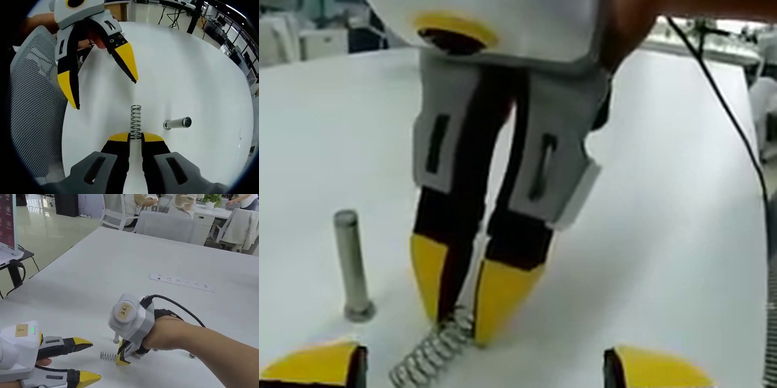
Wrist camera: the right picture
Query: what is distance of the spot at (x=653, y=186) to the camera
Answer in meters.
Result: Maybe 0.381 m.
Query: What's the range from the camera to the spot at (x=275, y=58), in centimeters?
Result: 241.0 cm, roughly.
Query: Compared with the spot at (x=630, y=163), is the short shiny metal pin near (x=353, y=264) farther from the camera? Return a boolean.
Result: False
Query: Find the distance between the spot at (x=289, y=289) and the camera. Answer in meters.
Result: 0.213 m.
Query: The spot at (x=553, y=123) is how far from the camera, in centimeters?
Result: The spot at (x=553, y=123) sits about 16.2 cm away.
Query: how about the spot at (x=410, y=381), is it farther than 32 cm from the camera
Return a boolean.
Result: False
